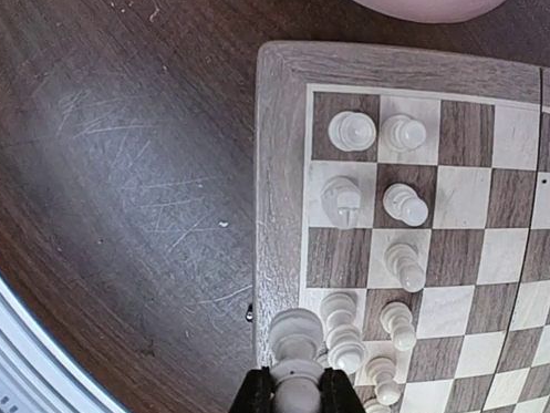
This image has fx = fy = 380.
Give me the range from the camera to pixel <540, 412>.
0.193 metres

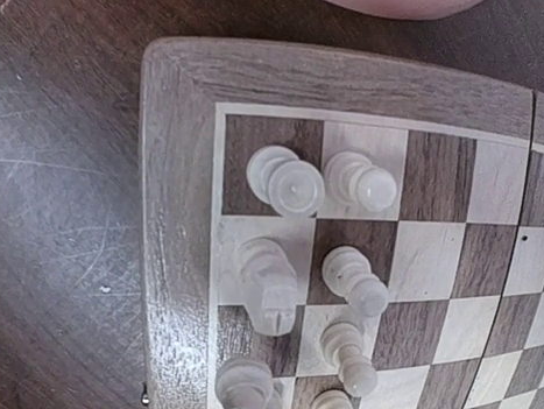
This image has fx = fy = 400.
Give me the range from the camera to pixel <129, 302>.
0.146 metres

